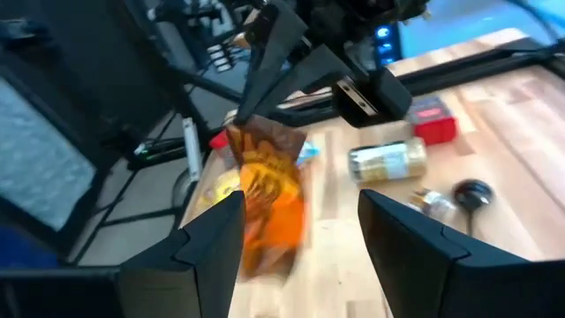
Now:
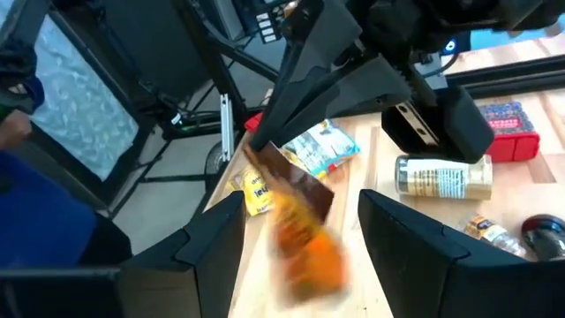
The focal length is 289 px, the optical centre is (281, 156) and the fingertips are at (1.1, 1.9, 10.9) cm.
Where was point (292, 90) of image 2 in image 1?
[262, 76]
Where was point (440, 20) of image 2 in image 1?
[359, 17]
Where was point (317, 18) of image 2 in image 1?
[275, 20]
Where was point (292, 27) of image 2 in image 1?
[255, 33]
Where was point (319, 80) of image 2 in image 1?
[281, 68]
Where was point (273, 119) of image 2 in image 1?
[250, 100]
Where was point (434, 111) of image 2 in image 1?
[368, 86]
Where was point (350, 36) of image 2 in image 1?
[299, 33]
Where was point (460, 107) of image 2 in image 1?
[385, 78]
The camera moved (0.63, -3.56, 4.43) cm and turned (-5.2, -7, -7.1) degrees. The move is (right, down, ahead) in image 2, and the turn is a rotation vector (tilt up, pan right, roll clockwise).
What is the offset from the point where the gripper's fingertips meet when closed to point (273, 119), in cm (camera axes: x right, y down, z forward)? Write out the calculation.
Same point in image 1: (250, 100)
Lens distortion: small
Corrected for the turn = (250, 100) rotated by (5.2, 7, 7.1) degrees = (294, 71)
Shift in y = 71 - 119 = -48 px
Pixels from centre = 71 - 156 = -85 px
Depth = (focal length * move down - pixels from centre * move ahead) / shift = (289 * (-3.56) - (-85) * 4.43) / (-48) = (-1028.84 - (-376.55)) / (-48) = -652.29 / (-48) = 13.6 cm
Right of the camera = (x - centre x) * depth / focal length = (273 - 281) * 13.6 / 289 = -0.4 cm
Down from the camera = (y - centre y) * depth / focal length = (119 - 156) * 13.6 / 289 = -1.7 cm
Offset = (right, down, depth) - fingertips = (-0.4, -1.7, 13.6) - (1.1, 1.9, 10.9) = (-1.5, -3.6, 2.7) cm
Would closing now pinch that exact spot? no
